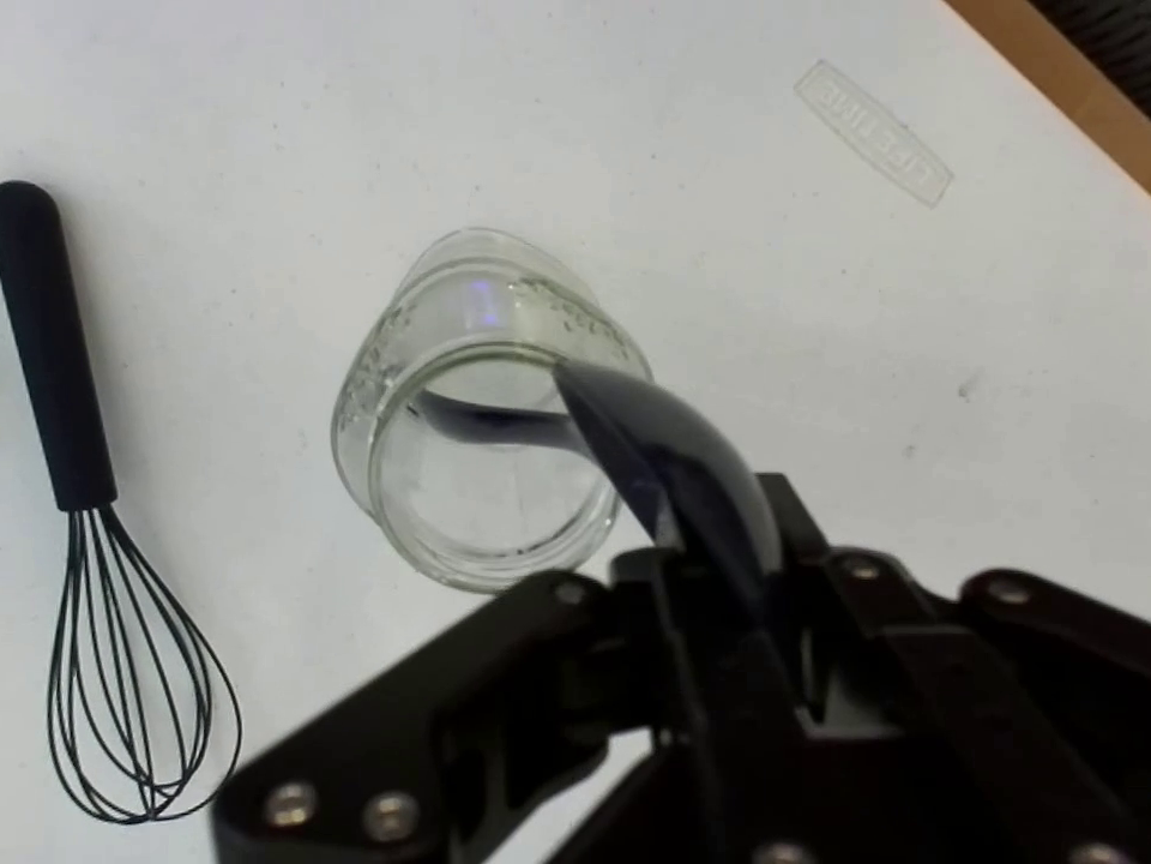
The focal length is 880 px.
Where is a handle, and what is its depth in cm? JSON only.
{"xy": [25, 232], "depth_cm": 32.2}
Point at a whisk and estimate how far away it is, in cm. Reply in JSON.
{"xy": [137, 670], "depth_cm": 39.6}
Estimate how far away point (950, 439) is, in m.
0.406
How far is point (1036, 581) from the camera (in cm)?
12.2
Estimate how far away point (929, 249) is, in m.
0.379
